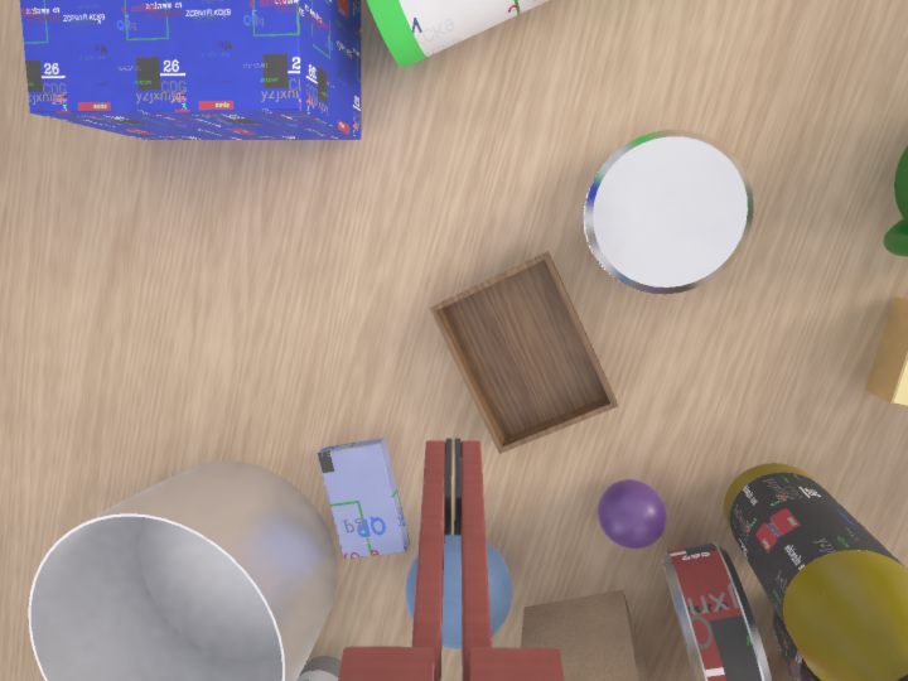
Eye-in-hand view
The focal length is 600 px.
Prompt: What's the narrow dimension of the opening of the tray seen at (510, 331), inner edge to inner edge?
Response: Approx. 0.070 meters.

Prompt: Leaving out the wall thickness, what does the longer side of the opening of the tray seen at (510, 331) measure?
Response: Approx. 0.092 meters.

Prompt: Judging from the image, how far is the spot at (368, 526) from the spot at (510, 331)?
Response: Approx. 0.161 meters.

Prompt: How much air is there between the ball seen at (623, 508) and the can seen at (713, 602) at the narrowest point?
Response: Approx. 0.008 meters.

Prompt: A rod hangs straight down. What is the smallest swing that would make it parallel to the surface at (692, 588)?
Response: Approx. 29°.

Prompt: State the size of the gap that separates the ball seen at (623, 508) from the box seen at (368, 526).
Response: Approx. 0.127 meters.

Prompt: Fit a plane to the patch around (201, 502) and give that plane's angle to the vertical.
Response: Approx. 2°.

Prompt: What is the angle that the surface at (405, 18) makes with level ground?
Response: Approx. 36°.

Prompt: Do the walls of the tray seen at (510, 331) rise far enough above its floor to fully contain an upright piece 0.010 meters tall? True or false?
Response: True.

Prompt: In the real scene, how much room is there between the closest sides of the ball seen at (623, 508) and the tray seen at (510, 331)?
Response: Approx. 0.044 meters.

